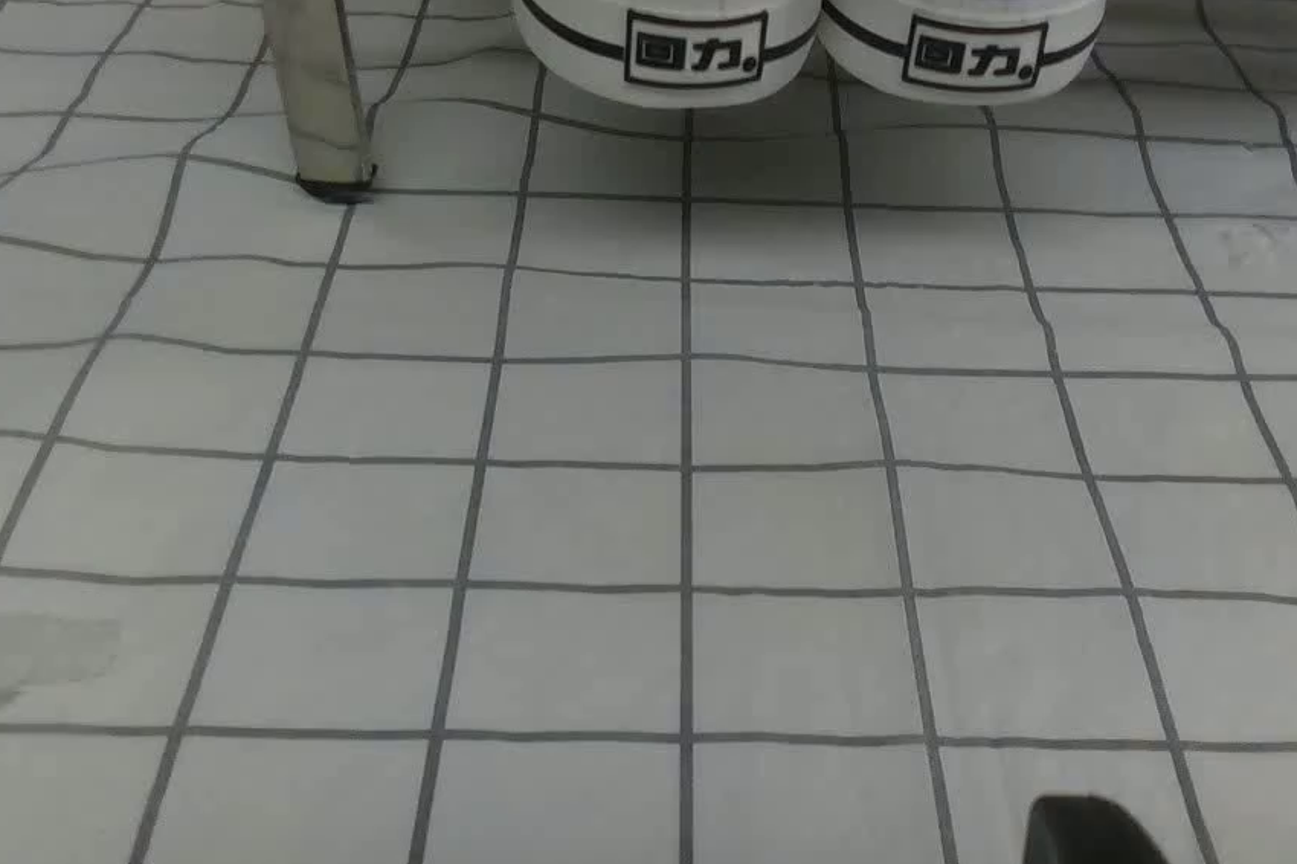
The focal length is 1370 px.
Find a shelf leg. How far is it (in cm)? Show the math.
Pixel: (316, 89)
Endpoints: (282, 100), (355, 85)
Size in pixels = √((355 - 282)² + (100 - 85)²) = 75 px
Physical size ≈ 2.0 cm
Depth = focal length · physical size / size in pixels = 1370 · 2.0 / 75 = 36.5 cm
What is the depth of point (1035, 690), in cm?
27.6
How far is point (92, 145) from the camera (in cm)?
41.1
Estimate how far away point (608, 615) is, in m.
0.285
